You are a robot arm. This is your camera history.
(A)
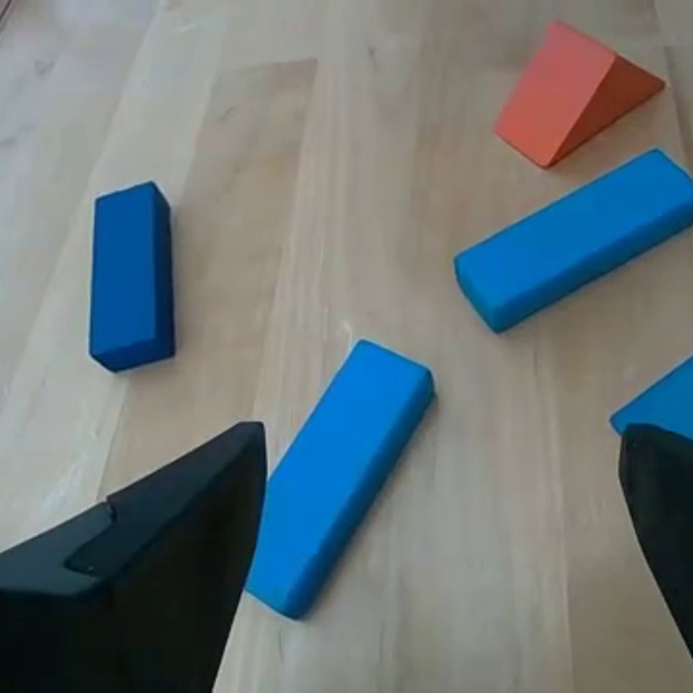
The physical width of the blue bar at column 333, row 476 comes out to 0.028 m.
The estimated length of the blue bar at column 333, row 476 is 0.075 m.
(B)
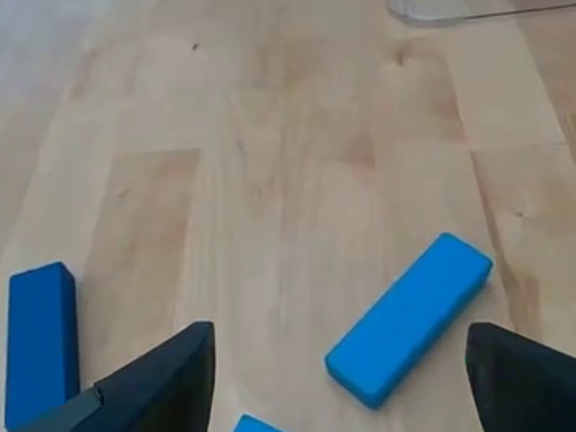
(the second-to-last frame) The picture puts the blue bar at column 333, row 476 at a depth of 0.168 m.
